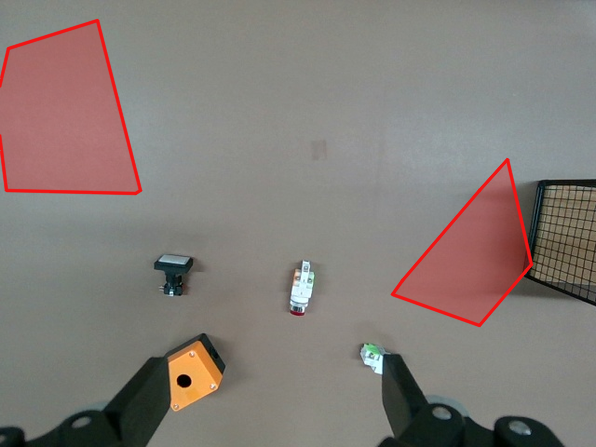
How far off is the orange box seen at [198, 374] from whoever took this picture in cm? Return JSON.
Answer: {"answer_cm": 52.5}
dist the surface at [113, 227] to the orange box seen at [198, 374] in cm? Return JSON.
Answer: {"answer_cm": 25.9}
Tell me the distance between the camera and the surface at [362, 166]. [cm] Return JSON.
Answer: {"answer_cm": 55.5}
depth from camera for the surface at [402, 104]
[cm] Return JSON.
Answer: {"answer_cm": 54.4}
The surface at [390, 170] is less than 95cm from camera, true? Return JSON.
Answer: {"answer": true}
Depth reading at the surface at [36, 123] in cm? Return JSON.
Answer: {"answer_cm": 53.6}
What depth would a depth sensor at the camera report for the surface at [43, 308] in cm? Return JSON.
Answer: {"answer_cm": 57.4}
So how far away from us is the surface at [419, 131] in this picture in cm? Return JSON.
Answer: {"answer_cm": 55.0}
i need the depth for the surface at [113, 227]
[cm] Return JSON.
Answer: {"answer_cm": 56.0}
